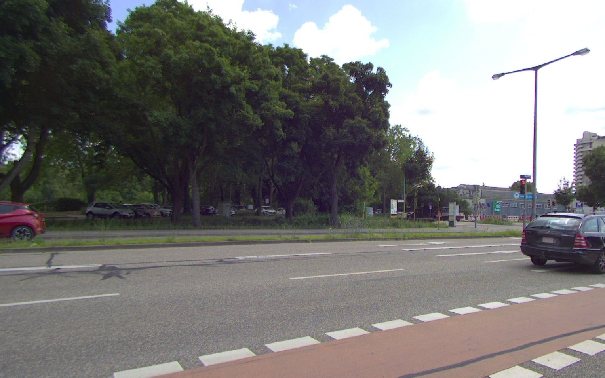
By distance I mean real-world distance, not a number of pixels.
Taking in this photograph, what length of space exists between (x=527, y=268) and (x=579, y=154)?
57867 mm

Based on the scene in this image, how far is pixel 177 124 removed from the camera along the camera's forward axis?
21081mm

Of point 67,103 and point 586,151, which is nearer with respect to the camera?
point 67,103

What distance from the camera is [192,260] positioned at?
9268mm

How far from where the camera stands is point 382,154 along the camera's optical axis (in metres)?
71.3

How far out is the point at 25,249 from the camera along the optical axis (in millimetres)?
10510

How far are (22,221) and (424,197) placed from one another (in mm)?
65223

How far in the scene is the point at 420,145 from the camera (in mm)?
33255

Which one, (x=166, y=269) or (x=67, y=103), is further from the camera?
(x=67, y=103)

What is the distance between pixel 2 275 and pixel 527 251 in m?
11.1

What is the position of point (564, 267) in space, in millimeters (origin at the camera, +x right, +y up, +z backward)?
(6426, -1856, -9191)

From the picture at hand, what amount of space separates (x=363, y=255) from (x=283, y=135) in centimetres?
1770

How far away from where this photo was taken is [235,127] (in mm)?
22089

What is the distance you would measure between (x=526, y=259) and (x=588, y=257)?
1425 mm

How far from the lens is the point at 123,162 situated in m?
45.9

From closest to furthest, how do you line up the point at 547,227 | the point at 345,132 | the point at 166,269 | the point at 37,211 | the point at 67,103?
the point at 166,269 → the point at 547,227 → the point at 37,211 → the point at 67,103 → the point at 345,132

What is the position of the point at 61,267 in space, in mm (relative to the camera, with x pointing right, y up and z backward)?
(-4866, -1539, -8104)

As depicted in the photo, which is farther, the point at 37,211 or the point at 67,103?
the point at 67,103

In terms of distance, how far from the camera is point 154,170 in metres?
31.7

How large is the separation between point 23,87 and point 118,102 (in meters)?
4.53

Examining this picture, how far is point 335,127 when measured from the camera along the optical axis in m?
30.6

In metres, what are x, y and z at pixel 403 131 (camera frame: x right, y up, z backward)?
(20.31, 11.12, -77.87)

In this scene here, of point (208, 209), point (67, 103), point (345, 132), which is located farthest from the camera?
point (208, 209)
